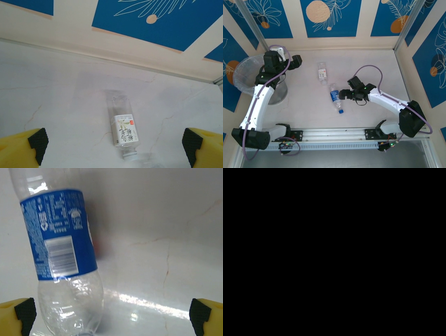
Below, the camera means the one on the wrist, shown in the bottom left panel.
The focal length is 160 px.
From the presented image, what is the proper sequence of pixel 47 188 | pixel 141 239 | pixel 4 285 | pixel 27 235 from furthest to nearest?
1. pixel 4 285
2. pixel 27 235
3. pixel 141 239
4. pixel 47 188

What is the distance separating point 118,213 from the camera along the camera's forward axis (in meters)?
0.166

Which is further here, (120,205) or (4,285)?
(4,285)

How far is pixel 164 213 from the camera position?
0.151 m

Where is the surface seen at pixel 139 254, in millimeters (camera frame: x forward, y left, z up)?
(164, -29, -3)

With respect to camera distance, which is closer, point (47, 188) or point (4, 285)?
point (47, 188)

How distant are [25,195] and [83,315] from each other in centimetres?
12.4

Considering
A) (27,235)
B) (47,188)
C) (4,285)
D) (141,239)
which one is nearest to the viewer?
(47,188)

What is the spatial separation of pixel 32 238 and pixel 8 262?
0.395 ft

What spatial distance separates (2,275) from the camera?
0.791 feet

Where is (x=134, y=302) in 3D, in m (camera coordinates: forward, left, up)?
(0.172, -0.025, -0.054)

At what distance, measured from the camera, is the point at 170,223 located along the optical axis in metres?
0.150

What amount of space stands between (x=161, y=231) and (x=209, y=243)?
4.3cm

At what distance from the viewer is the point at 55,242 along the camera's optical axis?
0.136 m

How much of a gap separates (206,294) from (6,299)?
270 millimetres

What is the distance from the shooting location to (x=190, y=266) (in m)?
0.149

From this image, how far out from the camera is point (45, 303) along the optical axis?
0.145 m

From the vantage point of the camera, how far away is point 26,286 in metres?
0.226

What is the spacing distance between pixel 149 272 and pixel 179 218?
6.0cm

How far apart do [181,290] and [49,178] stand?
6.37 inches

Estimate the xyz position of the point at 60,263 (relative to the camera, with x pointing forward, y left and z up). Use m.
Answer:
(0.137, 0.044, -0.010)

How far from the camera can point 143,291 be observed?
0.547 feet

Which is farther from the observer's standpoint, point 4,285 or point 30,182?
point 4,285
